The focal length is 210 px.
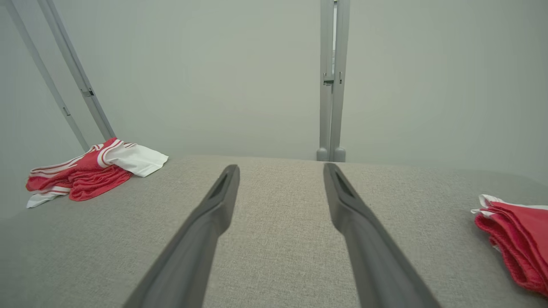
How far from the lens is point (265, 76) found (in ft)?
2.167

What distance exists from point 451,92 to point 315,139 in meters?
0.398

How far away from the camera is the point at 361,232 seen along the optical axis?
0.231 feet

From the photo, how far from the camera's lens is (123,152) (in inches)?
18.19

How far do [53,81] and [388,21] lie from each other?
111.3 centimetres

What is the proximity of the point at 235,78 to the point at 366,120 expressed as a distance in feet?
1.439

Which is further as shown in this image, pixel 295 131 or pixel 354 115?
pixel 295 131

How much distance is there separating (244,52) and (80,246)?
594 mm

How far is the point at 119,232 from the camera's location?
1.041 feet

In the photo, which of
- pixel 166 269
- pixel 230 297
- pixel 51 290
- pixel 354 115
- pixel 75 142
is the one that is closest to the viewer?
pixel 166 269

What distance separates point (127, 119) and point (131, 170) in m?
0.577

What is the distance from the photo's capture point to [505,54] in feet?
1.582

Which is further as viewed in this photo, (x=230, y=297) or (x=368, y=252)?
(x=230, y=297)

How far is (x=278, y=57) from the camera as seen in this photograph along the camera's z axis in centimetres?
62.2

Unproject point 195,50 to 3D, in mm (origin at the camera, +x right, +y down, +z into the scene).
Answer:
(-250, -330, 670)

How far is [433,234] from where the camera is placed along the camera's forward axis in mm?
263

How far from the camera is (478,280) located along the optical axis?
0.210m

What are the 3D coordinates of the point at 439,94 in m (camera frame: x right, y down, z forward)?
(0.458, -0.161, 0.566)

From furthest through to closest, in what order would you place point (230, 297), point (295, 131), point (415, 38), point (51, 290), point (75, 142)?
point (75, 142) → point (295, 131) → point (415, 38) → point (51, 290) → point (230, 297)

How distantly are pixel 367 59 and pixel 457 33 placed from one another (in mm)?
210

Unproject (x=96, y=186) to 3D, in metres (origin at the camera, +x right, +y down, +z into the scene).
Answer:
(-0.354, 0.068, 0.413)

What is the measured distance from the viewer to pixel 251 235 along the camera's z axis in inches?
11.23
